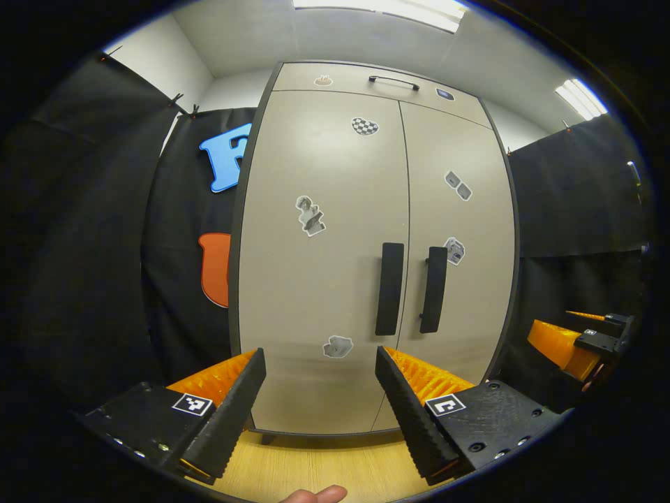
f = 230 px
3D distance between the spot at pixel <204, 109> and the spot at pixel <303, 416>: 128 centimeters
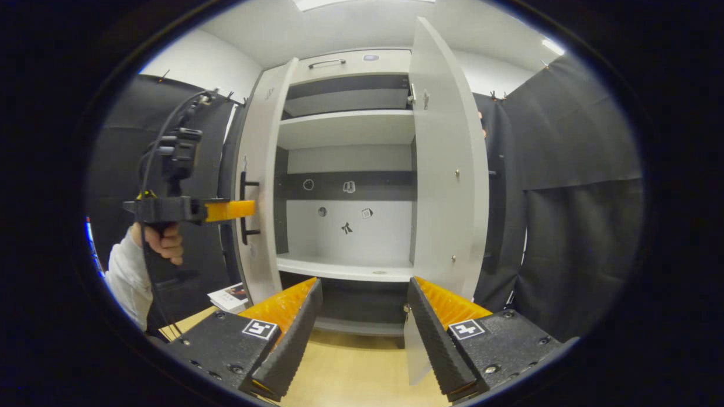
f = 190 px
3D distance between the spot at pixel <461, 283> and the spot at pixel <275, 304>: 15 centimeters
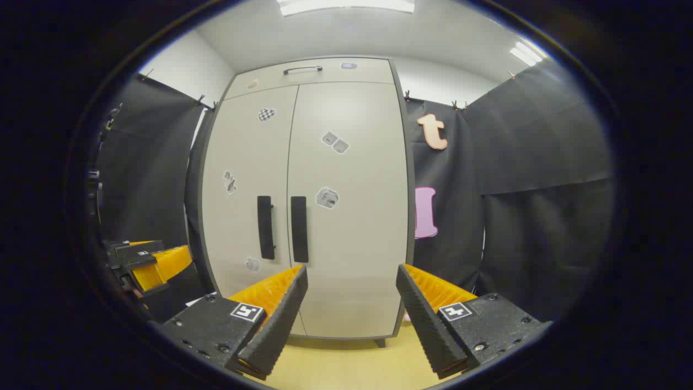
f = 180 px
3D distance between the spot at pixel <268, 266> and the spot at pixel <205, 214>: 23 centimeters
